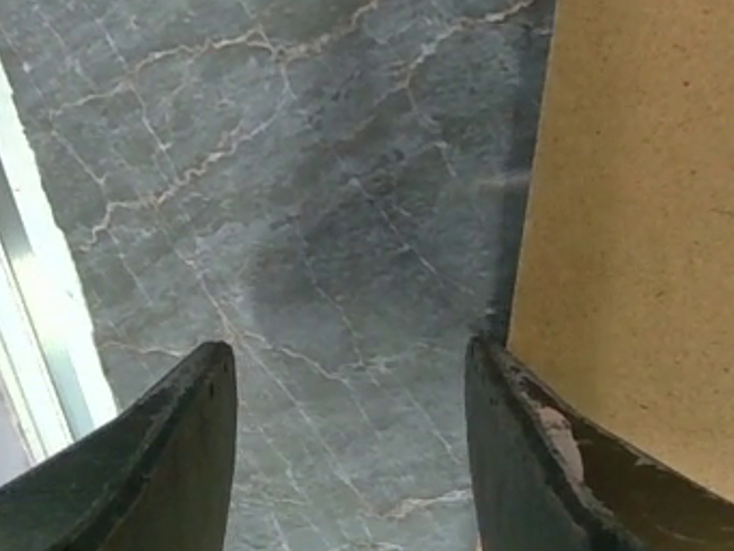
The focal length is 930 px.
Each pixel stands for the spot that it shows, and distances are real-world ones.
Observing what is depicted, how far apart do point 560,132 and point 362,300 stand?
0.045 metres

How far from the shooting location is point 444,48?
130mm

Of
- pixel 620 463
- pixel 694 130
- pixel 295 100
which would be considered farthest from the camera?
pixel 295 100

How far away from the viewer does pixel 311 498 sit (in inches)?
7.07

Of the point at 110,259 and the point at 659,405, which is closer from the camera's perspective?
the point at 659,405

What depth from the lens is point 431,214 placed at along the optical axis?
143mm

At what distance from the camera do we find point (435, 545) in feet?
0.570

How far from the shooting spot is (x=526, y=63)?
127mm

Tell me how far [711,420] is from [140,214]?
9.9 cm

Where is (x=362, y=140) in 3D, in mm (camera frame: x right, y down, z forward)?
(-1, -21, 141)

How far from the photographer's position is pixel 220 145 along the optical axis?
0.150 meters

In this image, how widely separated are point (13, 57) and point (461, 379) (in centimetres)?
9.4

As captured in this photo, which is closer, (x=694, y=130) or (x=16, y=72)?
(x=694, y=130)

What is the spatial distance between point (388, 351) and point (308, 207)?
0.028 metres

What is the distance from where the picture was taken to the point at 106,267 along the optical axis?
0.562 ft

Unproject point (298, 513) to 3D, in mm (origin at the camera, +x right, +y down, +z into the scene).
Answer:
(-13, 46, 183)

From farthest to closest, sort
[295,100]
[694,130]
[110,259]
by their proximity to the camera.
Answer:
[110,259], [295,100], [694,130]

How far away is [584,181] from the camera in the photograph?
0.428 feet

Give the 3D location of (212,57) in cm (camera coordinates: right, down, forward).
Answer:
(-2.4, -3.4, 14.4)

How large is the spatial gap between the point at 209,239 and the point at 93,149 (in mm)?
26

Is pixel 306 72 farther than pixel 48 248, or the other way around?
pixel 48 248

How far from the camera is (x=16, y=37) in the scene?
155mm
